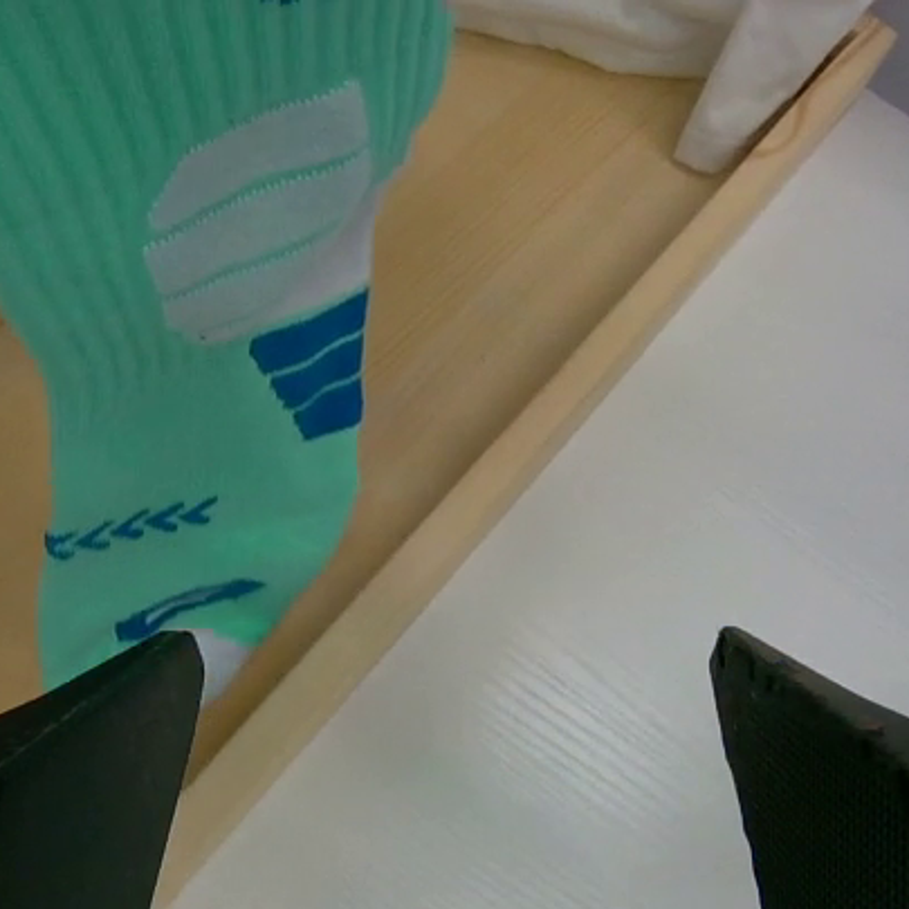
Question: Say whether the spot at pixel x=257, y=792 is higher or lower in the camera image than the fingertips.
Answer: lower

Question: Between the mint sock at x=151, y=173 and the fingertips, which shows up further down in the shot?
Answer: the fingertips

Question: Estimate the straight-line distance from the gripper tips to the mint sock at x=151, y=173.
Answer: approx. 0.088 m

